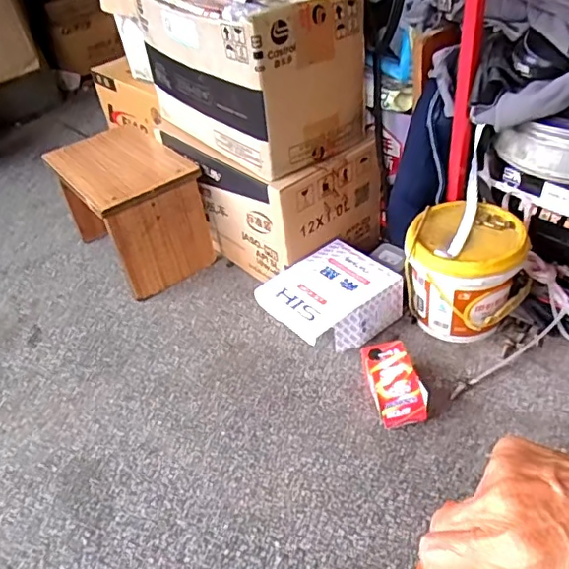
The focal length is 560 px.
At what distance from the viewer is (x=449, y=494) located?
71.9 centimetres

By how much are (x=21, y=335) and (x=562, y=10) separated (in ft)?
3.316

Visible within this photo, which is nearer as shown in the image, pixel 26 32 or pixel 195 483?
pixel 195 483

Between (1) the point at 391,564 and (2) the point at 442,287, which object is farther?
(2) the point at 442,287

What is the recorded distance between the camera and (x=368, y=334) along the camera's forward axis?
92.4cm

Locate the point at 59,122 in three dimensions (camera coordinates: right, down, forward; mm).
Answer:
(-702, -505, 1751)

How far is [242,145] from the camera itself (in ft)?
2.950

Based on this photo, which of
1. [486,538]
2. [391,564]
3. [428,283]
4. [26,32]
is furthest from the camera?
[26,32]

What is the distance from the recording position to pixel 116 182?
3.234 ft

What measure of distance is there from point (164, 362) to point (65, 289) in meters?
0.317

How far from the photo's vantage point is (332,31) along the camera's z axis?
32.43 inches

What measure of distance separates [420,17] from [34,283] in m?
0.871

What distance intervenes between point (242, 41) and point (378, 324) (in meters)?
0.480

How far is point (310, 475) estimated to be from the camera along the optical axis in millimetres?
758

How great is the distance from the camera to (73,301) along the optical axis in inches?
42.86

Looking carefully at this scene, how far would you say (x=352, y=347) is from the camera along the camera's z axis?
0.908m

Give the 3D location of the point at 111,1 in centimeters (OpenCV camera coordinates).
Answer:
(-34.6, -56.6, 112.3)

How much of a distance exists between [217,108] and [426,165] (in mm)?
348

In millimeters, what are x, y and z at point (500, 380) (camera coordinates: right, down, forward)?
(325, 144, 843)

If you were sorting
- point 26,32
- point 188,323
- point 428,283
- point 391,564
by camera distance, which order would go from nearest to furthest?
point 391,564
point 428,283
point 188,323
point 26,32

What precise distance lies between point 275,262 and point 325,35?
14.76 inches

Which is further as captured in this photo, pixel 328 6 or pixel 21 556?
pixel 328 6

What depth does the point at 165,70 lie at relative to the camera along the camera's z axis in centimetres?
98.4
